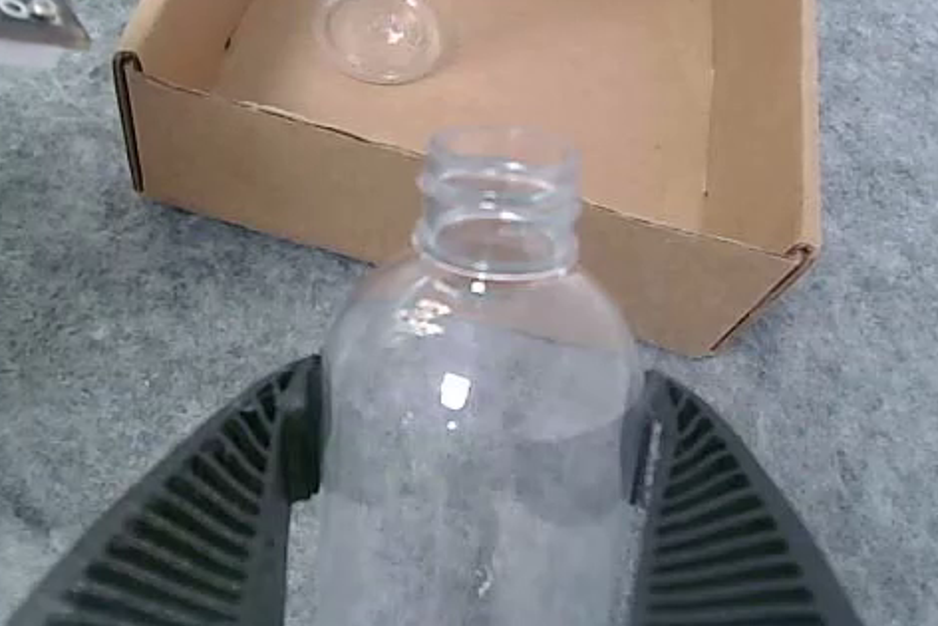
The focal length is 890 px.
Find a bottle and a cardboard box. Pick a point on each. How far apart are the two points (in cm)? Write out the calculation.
Bottle: at (479, 362), depth: about 12.1 cm
Cardboard box: at (634, 20), depth: about 30.1 cm
Gap across the image: about 10.4 cm
Depth gap = 30.1 - 12.1 = 18.0 cm
Distance = sqrt(gap across the image^2 + depth gap^2) = sqrt(10.4^2 + 18.0^2) = 20.8 cm
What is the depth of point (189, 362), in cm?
21.0
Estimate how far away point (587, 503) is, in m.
0.124
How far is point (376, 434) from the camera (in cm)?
12.0
